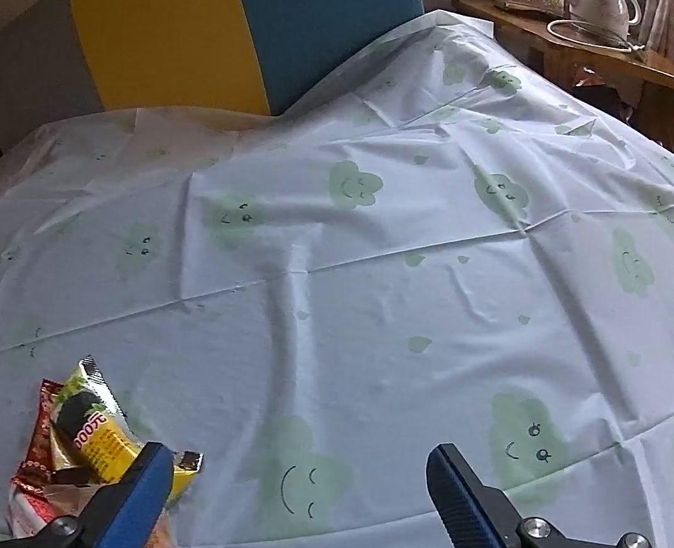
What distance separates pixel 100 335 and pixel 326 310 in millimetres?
174

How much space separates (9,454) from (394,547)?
279 mm

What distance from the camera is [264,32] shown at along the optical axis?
697 mm

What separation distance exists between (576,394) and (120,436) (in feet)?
0.85

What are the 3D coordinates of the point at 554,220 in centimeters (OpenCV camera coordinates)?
(17.4, -4.9, 27.4)

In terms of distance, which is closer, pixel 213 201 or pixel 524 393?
pixel 524 393

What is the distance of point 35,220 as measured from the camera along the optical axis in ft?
1.48

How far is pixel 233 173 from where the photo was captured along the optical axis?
36.0 centimetres

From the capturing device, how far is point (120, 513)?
64 millimetres

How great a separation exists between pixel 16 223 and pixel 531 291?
2.194 feet

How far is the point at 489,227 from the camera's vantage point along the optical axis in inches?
10.89

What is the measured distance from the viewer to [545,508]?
0.15 metres

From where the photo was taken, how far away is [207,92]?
76.9cm

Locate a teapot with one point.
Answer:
[607, 0]

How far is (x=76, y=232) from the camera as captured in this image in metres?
0.34

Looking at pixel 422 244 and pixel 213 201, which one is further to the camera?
pixel 213 201

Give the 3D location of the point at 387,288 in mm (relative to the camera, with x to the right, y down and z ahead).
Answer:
(33, 9, 251)

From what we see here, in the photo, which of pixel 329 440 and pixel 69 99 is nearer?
pixel 329 440
